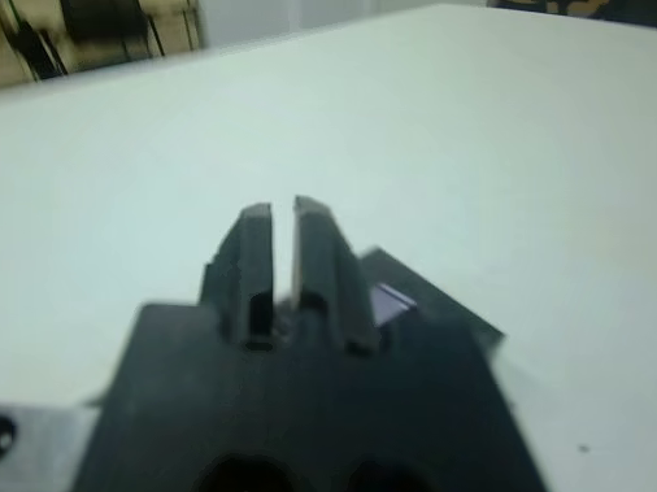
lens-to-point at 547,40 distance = 51 cm
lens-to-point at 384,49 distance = 51 cm
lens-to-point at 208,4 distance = 226 cm
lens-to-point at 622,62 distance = 44 cm
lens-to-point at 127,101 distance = 39 cm
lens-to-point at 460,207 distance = 23 cm
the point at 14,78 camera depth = 195 cm
